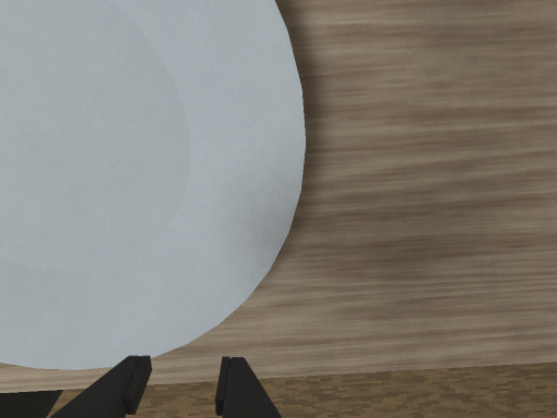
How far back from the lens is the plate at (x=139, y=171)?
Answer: 18.4 centimeters.
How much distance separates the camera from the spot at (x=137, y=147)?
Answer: 17.9 centimeters.
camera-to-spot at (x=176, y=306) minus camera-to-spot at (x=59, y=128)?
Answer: 2.8 centimeters.
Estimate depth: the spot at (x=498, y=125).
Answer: 18.3 centimeters.
